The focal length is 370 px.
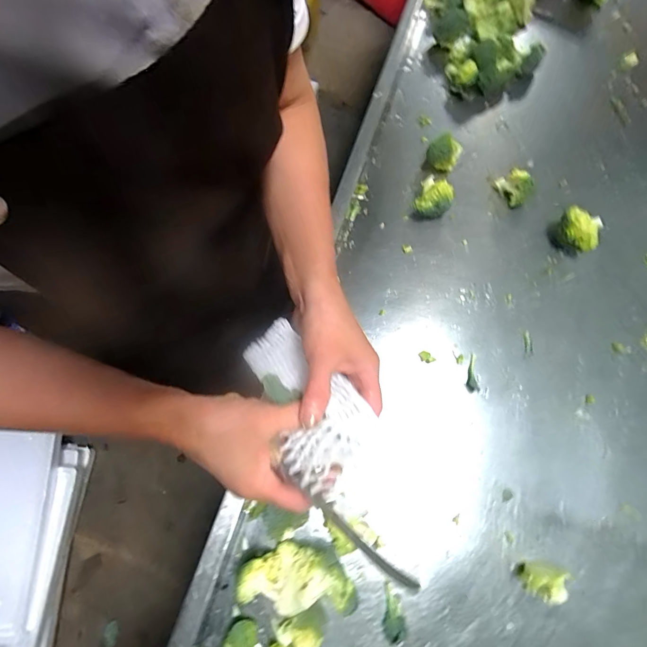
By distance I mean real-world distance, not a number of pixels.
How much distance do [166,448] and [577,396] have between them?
1.157m

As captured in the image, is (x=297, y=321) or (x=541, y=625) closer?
(x=297, y=321)

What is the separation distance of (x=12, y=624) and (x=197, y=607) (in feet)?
3.174

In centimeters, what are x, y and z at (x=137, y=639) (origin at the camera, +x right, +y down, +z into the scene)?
(-50.6, 86.1, 99.6)

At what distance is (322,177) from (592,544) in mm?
526

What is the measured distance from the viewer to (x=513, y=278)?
1.733 feet

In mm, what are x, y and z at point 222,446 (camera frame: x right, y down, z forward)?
(-74, 90, 268)

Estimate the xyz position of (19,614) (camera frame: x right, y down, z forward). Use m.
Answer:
(-0.771, 0.737, 0.925)

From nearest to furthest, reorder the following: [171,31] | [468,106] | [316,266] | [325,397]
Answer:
[171,31] → [325,397] → [316,266] → [468,106]

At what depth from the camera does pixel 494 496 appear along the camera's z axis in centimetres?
44.6

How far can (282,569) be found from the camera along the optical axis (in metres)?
0.392

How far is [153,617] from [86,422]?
1.103m

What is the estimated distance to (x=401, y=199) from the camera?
1.883 feet

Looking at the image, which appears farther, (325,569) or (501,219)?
(501,219)

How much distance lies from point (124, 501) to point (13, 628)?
0.344 meters

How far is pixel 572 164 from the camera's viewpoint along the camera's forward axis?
2.038 ft

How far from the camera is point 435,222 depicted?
56.2 cm

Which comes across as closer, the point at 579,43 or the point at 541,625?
the point at 541,625

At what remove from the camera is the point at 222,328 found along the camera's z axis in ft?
1.534

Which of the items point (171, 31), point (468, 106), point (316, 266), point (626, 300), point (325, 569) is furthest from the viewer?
point (468, 106)

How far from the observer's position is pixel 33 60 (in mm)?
150

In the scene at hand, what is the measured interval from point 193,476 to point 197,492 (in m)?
0.051

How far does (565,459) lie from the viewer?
1.529ft
